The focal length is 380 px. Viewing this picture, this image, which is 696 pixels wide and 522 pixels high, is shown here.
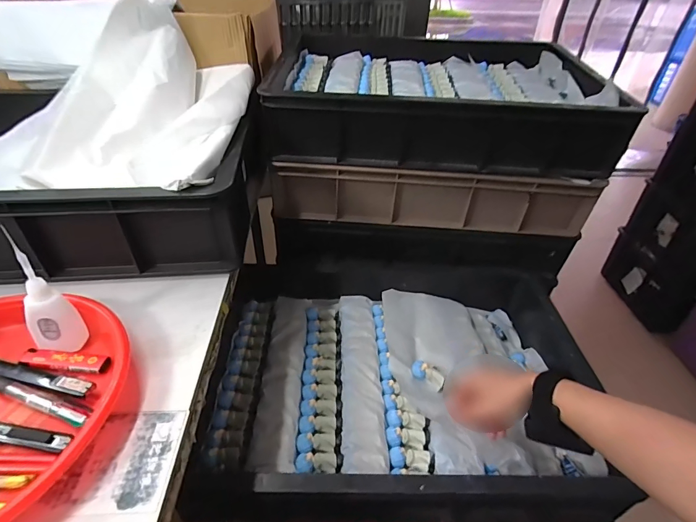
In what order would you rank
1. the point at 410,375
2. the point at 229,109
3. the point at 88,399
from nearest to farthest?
the point at 88,399
the point at 229,109
the point at 410,375

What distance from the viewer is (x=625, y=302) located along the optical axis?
5.100 ft

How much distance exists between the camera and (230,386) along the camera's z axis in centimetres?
60.4

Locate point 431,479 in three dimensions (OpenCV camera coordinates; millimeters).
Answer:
(96, 252, 440)

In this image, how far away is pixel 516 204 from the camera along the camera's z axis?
677 mm

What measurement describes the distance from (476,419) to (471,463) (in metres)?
0.09

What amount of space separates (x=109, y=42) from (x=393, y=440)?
2.312ft

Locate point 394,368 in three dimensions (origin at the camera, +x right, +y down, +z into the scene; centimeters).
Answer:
(7.5, 17.5, 61.9)

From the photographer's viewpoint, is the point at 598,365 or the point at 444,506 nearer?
the point at 444,506

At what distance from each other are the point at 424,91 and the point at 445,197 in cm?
21.2

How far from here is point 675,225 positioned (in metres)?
1.30

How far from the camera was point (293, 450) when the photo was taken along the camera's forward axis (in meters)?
0.52

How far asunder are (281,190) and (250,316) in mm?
241

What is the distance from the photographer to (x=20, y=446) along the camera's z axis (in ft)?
1.01

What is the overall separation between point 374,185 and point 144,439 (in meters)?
0.51

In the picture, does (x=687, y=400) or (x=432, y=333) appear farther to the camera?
(x=687, y=400)

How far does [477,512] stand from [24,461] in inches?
19.98

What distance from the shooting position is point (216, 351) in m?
0.41

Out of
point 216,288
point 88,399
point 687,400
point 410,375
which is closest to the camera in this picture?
point 88,399

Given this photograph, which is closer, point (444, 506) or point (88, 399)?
point (88, 399)

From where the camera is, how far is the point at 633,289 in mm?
1515

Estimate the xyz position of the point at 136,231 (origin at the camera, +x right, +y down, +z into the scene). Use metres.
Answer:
(-0.250, -0.035, 0.451)

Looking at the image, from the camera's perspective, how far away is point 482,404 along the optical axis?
464mm
